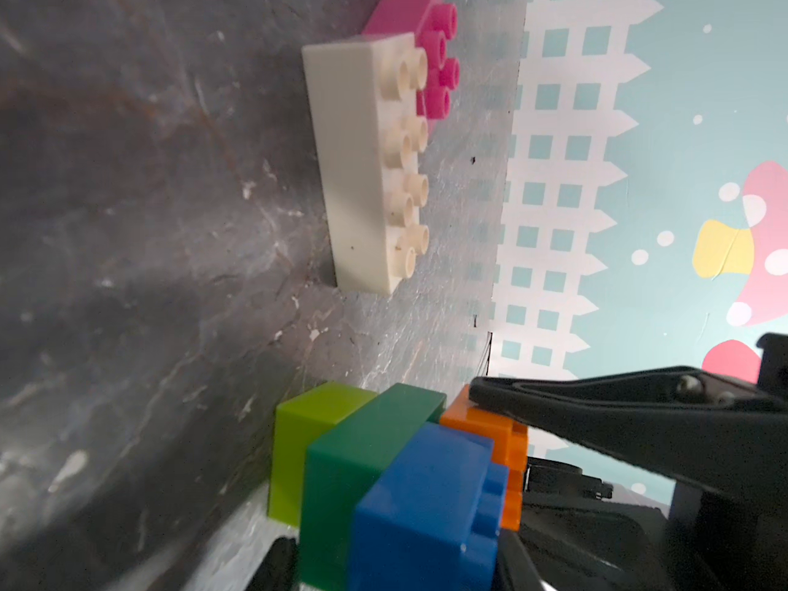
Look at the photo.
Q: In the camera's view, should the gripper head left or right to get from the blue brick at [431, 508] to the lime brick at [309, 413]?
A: left
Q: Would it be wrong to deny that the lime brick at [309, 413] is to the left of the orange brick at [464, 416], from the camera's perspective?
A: yes
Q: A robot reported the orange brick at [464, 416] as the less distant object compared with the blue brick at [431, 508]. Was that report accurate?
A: no
